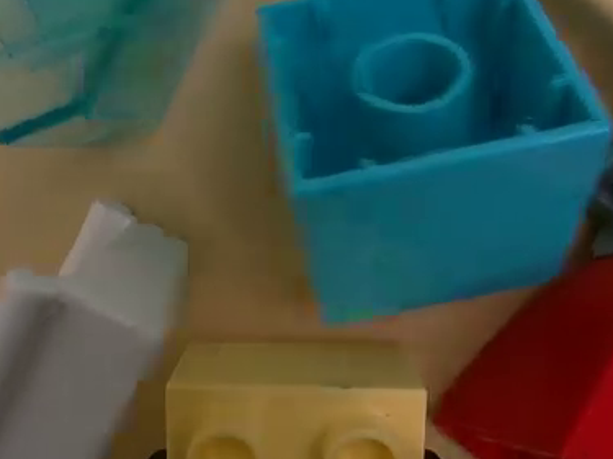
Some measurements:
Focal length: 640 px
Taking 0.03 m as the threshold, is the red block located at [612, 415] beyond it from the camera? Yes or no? yes
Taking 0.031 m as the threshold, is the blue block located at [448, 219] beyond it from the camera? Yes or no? yes
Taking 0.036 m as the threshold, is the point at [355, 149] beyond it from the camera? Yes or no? yes
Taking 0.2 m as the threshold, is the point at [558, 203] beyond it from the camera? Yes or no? no
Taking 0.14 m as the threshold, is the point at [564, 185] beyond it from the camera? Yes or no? no
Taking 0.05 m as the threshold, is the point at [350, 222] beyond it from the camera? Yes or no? yes
